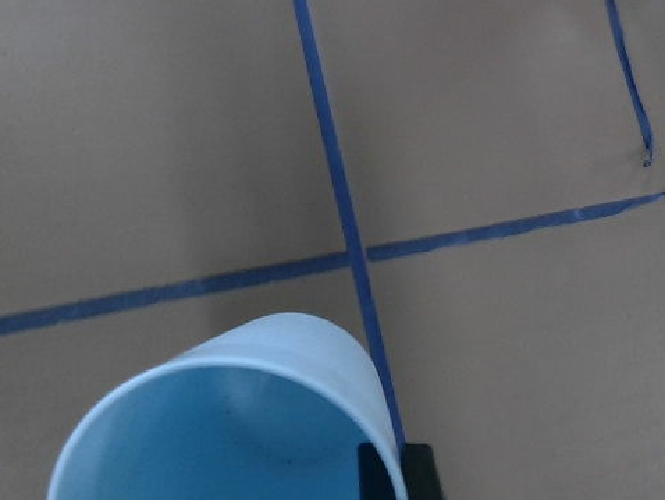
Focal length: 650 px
**Question:** Is the camera closer to pixel <558, 46> than to pixel <305, 252>?
**Answer:** no

**Question:** Need depth of pixel <451, 146> from the camera. Use meters. No need to be exact.
**Answer:** 0.46 m

**Question:** Relative to the camera, is pixel <617, 290> nearer than pixel <13, 77>?
**Answer:** no

**Question:** Work out how far pixel <617, 290> is from pixel <558, 46>. Use meters. No need to be exact.
**Answer:** 0.20 m

**Question:** depth of pixel <157, 138>
Use meters. No need to be exact.
**Answer:** 0.41 m

**Question:** How far does the camera sit from pixel <124, 135> in meters? No need to be exact.
**Answer:** 0.40 m

**Question:** I'd like to know the distance between pixel <13, 77> and pixel <305, 252>. Use meters. No need to be exact.
**Answer:** 0.21 m

